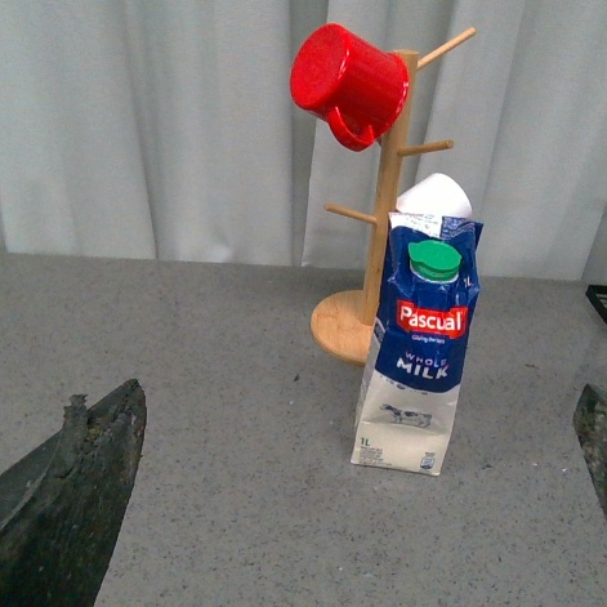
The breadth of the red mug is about nine centimetres.
